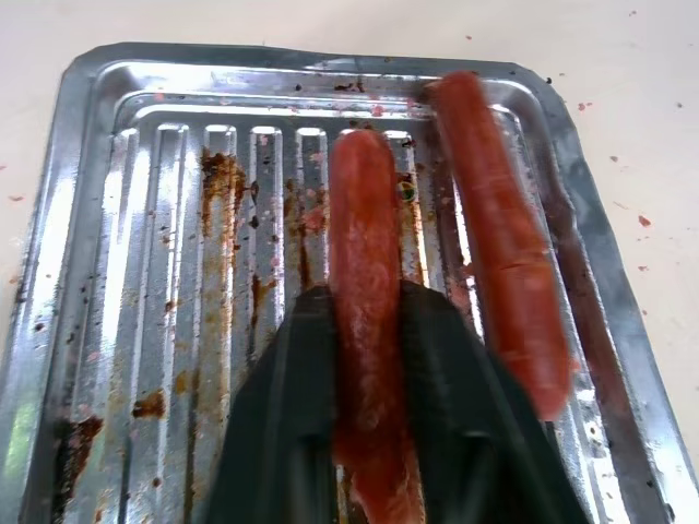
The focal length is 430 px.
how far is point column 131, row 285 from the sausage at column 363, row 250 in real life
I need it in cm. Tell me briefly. It comes to 5.6 cm.
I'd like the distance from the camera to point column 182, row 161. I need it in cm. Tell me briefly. Roughly 11.5 cm from the viewpoint.
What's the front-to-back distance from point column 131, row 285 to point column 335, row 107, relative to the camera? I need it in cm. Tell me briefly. It's 2.5 cm farther away.
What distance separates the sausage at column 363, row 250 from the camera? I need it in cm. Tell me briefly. Looks like 8.8 cm.
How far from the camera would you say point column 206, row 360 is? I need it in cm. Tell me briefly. Around 9.7 cm.
